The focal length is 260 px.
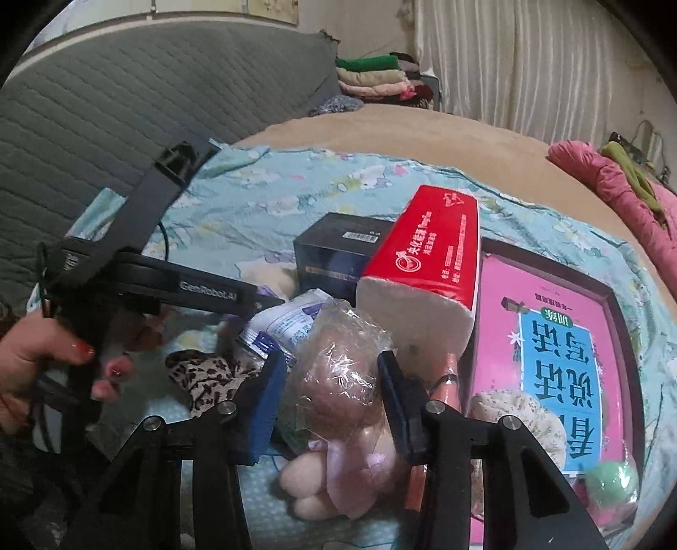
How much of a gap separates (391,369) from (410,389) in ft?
0.046

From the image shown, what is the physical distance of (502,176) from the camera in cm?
49.2

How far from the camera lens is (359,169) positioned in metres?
0.473

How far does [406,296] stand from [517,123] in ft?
9.396

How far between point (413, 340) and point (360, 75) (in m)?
1.892

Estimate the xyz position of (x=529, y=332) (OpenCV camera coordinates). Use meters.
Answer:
(0.187, 0.041, 0.196)

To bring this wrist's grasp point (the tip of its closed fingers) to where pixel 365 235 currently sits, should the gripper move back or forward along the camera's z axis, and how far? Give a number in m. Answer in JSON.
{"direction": "forward", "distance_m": 0.090}

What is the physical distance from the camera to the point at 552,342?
7.29 inches

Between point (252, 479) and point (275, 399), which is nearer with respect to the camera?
point (275, 399)

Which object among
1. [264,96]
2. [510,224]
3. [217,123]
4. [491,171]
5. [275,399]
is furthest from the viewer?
[264,96]

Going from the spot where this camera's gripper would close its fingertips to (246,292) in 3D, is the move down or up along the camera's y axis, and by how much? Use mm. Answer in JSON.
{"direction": "up", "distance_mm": 35}

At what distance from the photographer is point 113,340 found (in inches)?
4.09

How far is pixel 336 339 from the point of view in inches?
4.66

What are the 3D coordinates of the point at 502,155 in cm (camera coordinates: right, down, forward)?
(55.4, -44.2, 64.1)

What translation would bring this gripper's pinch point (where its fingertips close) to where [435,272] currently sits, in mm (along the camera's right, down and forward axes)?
(58, -47, 16)

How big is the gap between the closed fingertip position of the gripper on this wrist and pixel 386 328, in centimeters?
4.8

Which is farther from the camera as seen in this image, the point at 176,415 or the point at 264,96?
the point at 264,96

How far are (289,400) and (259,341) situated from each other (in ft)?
0.186

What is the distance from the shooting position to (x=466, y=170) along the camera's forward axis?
0.496 m

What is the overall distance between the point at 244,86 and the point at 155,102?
40.0 centimetres

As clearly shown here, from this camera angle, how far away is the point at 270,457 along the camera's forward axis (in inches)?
5.70

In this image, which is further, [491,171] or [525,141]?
[525,141]

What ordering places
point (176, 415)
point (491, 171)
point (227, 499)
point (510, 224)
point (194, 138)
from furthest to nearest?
point (194, 138), point (491, 171), point (510, 224), point (176, 415), point (227, 499)

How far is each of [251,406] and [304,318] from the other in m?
0.099

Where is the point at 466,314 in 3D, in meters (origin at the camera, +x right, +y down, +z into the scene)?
(0.072, 0.014, 0.129)

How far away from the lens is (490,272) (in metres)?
0.248

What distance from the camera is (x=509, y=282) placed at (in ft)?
0.785
